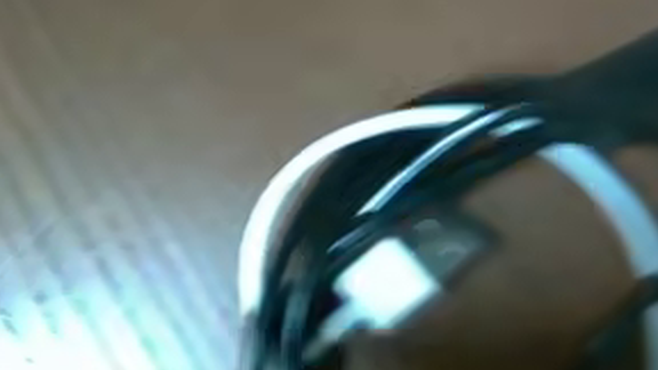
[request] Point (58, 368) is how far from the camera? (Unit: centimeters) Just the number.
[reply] 15.0
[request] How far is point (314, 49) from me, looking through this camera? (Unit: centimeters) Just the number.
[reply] 15.3
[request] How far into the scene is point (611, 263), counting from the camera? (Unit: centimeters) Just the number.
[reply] 14.5
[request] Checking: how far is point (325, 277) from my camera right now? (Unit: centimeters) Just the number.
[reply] 14.8
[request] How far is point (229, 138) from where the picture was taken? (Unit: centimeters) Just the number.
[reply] 15.3
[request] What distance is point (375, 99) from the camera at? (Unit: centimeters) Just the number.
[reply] 15.1
